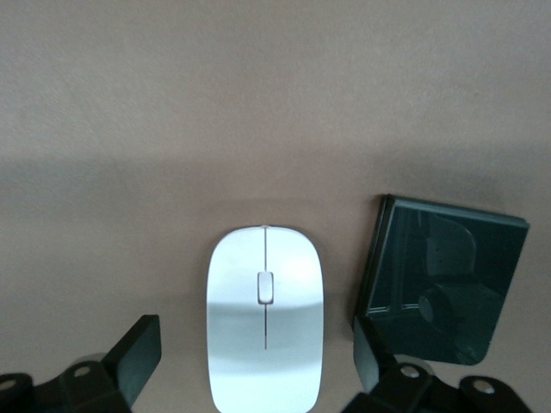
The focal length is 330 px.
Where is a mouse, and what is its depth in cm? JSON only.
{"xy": [264, 283], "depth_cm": 15.2}
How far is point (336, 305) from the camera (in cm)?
18.1
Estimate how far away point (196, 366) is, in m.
0.186
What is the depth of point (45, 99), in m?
0.155
